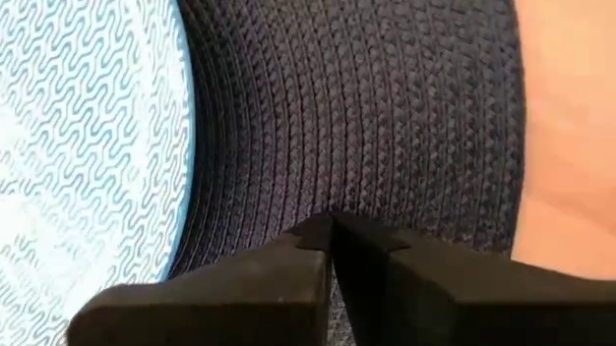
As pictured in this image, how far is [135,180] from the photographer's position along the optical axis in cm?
11.5

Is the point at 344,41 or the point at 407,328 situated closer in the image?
the point at 407,328

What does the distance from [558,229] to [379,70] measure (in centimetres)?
6.7

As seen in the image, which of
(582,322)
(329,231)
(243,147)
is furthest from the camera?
(243,147)

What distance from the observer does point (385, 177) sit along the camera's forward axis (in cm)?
9.4

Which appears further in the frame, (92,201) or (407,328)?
(92,201)

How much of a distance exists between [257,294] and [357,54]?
0.255 ft

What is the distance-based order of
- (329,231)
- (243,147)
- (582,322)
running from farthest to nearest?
1. (243,147)
2. (329,231)
3. (582,322)

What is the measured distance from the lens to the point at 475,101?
0.090 meters

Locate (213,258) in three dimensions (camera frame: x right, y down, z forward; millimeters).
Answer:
(-34, 31, 115)

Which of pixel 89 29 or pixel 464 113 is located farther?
pixel 89 29

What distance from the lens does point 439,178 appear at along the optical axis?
3.58 inches

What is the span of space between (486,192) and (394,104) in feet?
0.120

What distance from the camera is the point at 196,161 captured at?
110 mm

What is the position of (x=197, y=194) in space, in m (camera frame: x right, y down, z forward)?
(-0.039, 0.007, 0.111)

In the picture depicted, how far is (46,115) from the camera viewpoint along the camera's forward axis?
124mm

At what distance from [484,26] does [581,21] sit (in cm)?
2.2

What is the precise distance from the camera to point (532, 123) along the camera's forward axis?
87 mm

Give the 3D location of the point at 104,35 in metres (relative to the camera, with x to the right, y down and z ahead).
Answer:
(-0.074, -0.050, 0.114)

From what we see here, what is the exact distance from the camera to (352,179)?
9.6 centimetres

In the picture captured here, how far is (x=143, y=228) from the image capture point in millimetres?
114

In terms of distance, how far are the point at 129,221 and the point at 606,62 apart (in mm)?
153
